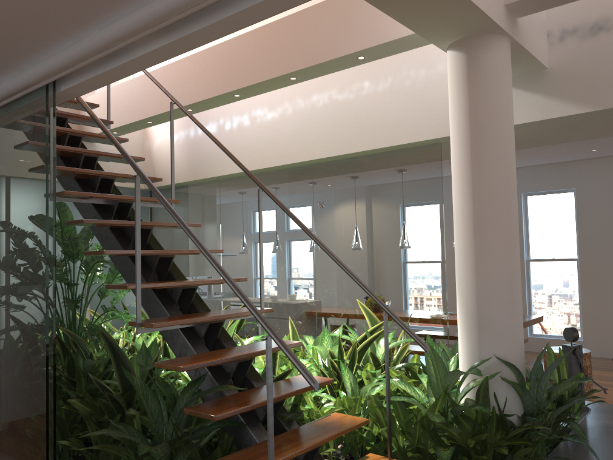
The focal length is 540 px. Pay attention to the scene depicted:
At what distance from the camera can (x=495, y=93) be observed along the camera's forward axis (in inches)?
108

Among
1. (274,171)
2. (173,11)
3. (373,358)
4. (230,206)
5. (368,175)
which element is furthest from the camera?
(230,206)

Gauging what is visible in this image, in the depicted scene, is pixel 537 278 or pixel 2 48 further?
pixel 537 278

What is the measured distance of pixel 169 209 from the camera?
225 cm

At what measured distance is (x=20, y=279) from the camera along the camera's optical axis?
2.63 meters

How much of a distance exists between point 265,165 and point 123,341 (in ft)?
6.57

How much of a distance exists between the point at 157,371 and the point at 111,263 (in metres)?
1.05

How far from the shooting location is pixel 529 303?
798 centimetres

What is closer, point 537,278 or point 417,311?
point 417,311

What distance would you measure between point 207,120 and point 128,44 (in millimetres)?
3184

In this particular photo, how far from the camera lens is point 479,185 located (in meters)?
2.72

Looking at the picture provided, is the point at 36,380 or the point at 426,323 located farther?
the point at 426,323

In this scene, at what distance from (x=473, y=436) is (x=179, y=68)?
349 cm

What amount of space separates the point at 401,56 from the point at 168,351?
273 cm

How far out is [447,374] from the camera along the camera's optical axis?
252cm

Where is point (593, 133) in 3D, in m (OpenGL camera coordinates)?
(1.99, 0.67, -3.73)

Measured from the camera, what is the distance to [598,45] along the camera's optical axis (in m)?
3.13

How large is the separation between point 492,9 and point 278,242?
9.31 feet

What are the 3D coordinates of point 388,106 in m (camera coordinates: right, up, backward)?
(0.61, 0.92, -4.02)

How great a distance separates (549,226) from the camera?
7877 millimetres

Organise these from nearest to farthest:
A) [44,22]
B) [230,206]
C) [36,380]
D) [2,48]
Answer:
1. [44,22]
2. [2,48]
3. [36,380]
4. [230,206]

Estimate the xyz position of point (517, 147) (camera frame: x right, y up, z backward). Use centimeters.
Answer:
(163, 64, -416)

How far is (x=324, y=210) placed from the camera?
4568 millimetres
